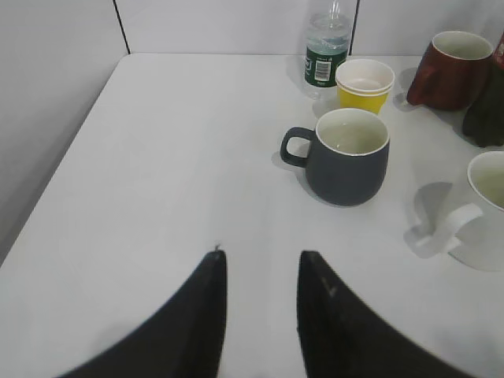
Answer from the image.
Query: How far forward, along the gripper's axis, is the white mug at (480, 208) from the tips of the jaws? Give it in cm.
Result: 21.7 cm
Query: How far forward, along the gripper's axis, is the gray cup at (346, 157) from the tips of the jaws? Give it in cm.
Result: 26.5 cm
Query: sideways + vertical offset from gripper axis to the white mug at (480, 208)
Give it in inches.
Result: 7.9 in to the right, 3.0 in down
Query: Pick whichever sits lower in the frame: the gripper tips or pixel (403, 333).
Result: pixel (403, 333)
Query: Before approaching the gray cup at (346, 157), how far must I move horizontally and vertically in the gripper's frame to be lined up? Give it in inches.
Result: 3.5 in to the right, 1.8 in down
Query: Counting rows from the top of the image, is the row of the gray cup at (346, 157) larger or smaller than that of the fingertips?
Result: smaller
